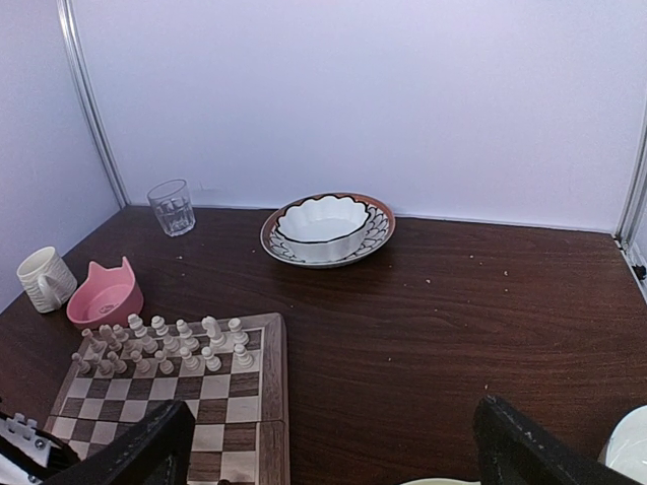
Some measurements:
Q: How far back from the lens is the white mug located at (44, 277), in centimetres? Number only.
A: 44.2
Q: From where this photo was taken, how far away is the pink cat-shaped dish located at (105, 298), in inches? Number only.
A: 19.0
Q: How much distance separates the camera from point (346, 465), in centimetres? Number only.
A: 25.8
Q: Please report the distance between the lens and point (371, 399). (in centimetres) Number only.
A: 31.2
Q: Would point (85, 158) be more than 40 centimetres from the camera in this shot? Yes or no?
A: Yes.
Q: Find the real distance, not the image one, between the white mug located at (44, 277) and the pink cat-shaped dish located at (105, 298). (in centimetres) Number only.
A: 12.0
